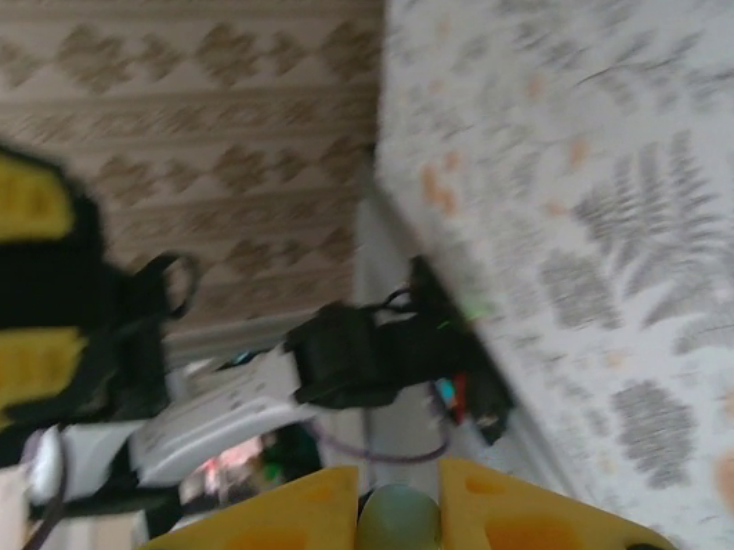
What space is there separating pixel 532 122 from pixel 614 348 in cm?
15.0

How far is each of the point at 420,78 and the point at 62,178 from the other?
382 mm

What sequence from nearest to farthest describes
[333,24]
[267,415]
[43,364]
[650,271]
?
[43,364], [650,271], [267,415], [333,24]

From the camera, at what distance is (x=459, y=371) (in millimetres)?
482

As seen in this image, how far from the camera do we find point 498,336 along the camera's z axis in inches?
17.02

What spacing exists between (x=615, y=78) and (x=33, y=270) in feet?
0.883

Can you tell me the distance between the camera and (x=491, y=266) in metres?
0.426

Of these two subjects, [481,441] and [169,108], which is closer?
[481,441]

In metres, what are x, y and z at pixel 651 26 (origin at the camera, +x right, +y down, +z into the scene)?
(0.131, -0.115, 0.243)

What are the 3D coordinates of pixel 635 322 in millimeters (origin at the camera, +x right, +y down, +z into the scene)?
(144, 26, 283)

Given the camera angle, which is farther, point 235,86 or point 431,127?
point 235,86

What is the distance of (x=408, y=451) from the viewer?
2.372ft

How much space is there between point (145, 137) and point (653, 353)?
57.3cm

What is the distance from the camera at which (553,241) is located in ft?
1.121

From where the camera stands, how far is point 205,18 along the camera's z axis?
1.871 feet

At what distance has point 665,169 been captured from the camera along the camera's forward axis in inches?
9.75

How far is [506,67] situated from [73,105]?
18.35 inches

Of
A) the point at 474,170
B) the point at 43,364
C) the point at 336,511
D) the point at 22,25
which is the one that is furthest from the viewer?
the point at 22,25

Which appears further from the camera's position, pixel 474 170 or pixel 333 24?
pixel 333 24

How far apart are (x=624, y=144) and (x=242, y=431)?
0.380 m

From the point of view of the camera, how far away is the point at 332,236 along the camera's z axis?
0.794m

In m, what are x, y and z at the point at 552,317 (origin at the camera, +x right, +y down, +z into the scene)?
(0.124, 0.028, 0.357)

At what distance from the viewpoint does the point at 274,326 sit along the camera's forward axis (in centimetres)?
86.1
